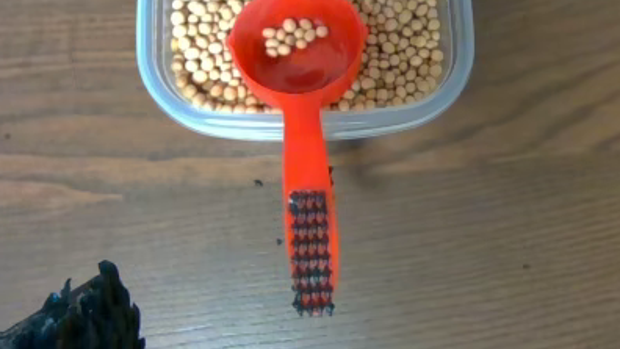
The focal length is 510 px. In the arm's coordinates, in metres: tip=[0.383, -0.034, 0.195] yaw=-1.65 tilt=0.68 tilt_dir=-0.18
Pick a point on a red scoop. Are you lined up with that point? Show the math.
Red scoop: pixel (301, 80)
Going straight down, the gripper lands at: (343, 271)
Offset right in the image ≈ -0.021 m
Offset up in the image ≈ 0.090 m
Image right, in the arm's axes = (cos(yaw), sin(yaw)) = (cos(-1.65), sin(-1.65)) = (-0.079, -0.997)
Image up, in the arm's axes = (-sin(yaw), cos(yaw)) = (0.997, -0.079)
Move = offset right · image right + offset up · image up = -0.021 · (-0.079, -0.997) + 0.090 · (0.997, -0.079) = (0.091, 0.014) m
Target = tip + move = (0.383, -0.034) + (0.091, 0.014) = (0.474, -0.020) m
Distance to move = √(0.091² + 0.014²) = 0.092 m
Lined up (within 0.02 m)? 0.092 ≥ 0.02, so no
